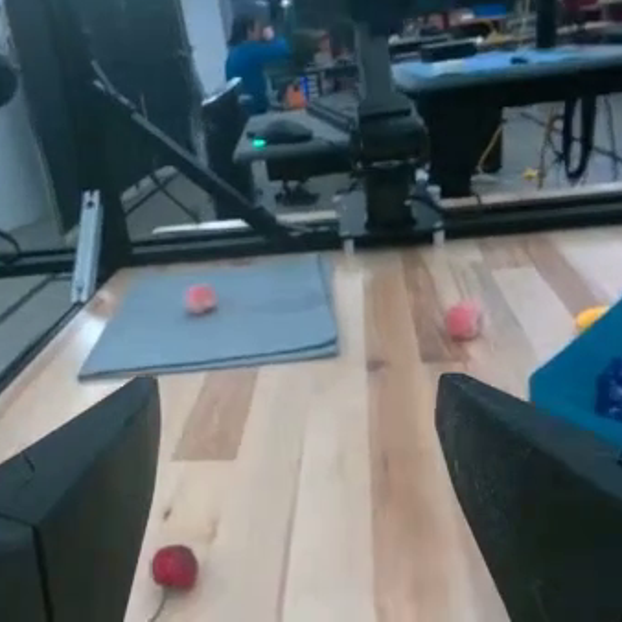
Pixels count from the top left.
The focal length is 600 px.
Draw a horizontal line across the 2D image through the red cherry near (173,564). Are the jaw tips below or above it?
Above.
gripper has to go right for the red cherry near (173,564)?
Nope.
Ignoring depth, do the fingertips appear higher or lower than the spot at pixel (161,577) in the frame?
Higher.
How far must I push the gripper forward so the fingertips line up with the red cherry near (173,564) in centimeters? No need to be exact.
14 centimetres.
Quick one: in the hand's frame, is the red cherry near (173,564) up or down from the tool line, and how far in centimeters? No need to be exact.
Down by 18 centimetres.
